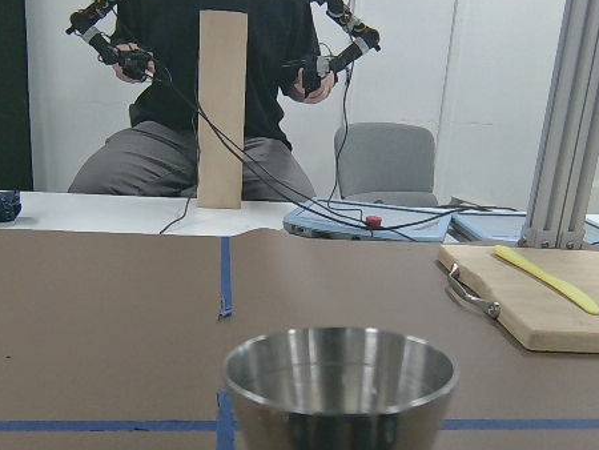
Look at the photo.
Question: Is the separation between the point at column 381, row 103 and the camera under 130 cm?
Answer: No.

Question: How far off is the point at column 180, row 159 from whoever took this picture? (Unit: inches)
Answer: 62.5 in.

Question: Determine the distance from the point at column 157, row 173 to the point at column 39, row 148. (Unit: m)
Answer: 1.167 m.

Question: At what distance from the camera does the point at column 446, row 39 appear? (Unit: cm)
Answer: 260.8 cm.

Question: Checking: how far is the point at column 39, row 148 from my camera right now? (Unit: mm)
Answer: 2451 mm.

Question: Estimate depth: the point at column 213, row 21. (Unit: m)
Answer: 1.246 m.

